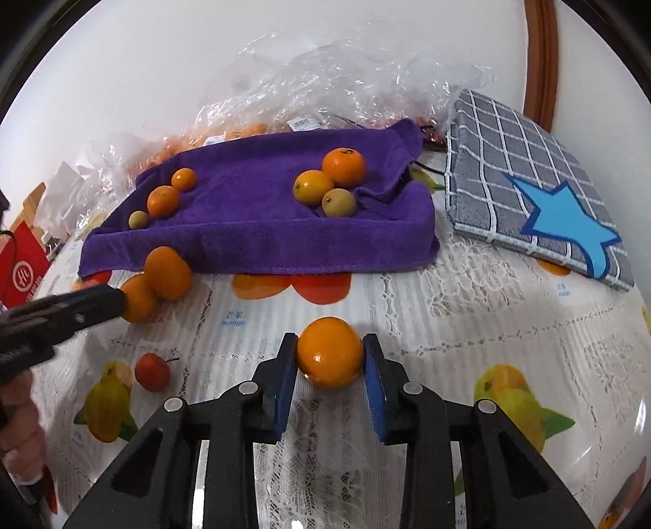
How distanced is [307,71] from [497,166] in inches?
13.03

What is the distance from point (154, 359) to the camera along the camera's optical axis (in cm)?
11.3

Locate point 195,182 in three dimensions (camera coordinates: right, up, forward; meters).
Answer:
(-0.175, 0.123, 0.278)

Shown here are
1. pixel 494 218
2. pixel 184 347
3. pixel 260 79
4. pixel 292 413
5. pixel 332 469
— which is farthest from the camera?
pixel 260 79

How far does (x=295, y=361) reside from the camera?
101mm

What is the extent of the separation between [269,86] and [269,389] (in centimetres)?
45.8

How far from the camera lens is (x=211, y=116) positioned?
353mm

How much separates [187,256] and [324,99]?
12.21 inches

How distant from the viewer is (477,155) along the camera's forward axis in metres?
0.222

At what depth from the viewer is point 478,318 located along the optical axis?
0.440 ft

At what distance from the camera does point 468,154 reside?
0.221 metres

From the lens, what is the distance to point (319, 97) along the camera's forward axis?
31.7 centimetres

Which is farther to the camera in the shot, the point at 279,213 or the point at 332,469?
the point at 279,213

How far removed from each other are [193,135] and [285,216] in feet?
1.108

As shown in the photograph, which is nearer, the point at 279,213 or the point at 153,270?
the point at 153,270

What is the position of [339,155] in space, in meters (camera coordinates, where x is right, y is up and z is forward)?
(0.009, 0.113, 0.215)

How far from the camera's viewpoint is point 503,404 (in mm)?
98
